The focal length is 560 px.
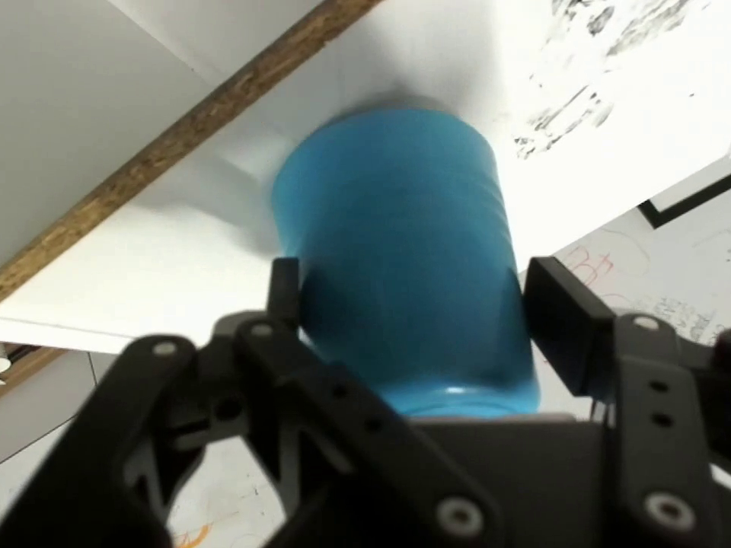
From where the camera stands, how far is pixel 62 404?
132.4 cm

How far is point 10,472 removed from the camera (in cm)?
131.4

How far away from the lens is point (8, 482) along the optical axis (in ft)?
4.27

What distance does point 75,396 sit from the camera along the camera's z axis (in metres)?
1.31

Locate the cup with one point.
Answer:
[397, 189]
